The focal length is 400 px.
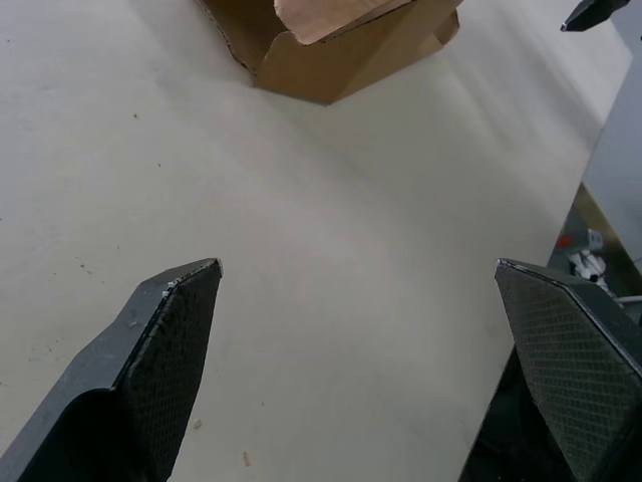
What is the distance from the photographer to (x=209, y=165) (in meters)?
0.147

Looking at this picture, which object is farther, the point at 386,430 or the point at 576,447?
the point at 386,430

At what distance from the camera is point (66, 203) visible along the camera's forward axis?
0.116 meters

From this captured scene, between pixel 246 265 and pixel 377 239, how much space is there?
6.8cm

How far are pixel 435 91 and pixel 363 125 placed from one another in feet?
0.266

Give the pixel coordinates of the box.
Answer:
(331,45)

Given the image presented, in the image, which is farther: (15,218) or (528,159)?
(528,159)

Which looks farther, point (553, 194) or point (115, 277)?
point (553, 194)

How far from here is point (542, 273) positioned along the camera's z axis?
84 millimetres

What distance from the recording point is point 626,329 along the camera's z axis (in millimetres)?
63

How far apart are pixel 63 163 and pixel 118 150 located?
17 millimetres

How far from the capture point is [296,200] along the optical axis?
16.6 cm

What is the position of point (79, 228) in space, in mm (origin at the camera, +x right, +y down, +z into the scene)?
(-71, -3, 115)

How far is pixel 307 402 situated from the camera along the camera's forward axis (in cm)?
13.3

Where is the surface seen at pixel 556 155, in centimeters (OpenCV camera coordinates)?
(19.0, -6.8, 31.8)

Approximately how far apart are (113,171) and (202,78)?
57 millimetres

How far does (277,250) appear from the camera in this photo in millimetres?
151

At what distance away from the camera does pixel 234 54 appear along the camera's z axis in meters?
0.173
